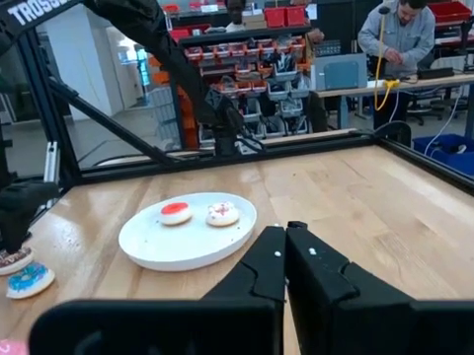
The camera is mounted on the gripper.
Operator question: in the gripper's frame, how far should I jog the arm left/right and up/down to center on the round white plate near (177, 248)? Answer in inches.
left: 4.5 inches; down: 7.3 inches
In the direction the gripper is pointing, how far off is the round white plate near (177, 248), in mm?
approximately 277 millimeters
